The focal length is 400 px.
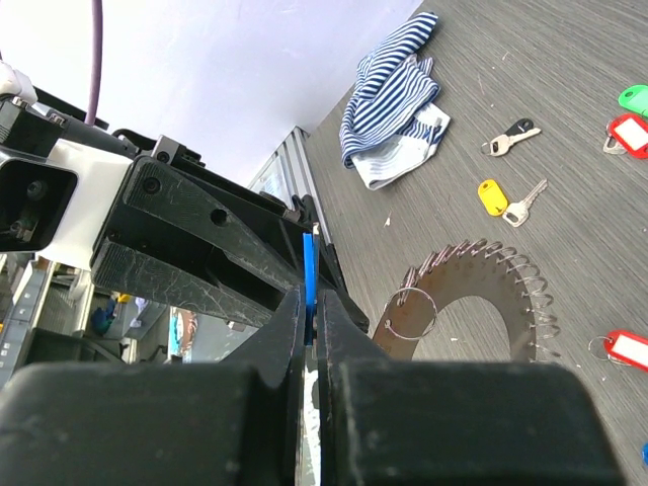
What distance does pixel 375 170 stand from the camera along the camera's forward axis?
554mm

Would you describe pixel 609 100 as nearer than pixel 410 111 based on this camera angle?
Yes

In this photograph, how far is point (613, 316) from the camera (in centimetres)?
31.0

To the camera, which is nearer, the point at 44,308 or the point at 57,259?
the point at 57,259

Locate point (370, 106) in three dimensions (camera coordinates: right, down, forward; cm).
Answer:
(7.6, -20.8, 58.5)

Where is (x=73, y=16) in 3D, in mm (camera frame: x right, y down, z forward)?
(-381, -359, 612)

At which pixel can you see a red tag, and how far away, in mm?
(628, 135), 339 mm

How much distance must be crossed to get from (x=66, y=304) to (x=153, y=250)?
4.216m

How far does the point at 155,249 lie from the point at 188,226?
25 mm

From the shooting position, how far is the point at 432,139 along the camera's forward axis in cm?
50.7

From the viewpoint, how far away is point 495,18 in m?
0.508

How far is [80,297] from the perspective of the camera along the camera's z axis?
380.1 centimetres

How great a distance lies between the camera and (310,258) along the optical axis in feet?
0.412

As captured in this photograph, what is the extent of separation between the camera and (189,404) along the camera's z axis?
0.033 meters

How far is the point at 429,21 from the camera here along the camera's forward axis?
1.882 ft

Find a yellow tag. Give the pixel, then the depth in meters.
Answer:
(493, 197), 0.422 meters

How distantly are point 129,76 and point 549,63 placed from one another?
0.656 m

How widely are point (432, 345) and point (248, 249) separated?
0.309 metres

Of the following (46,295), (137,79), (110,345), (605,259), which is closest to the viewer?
(605,259)
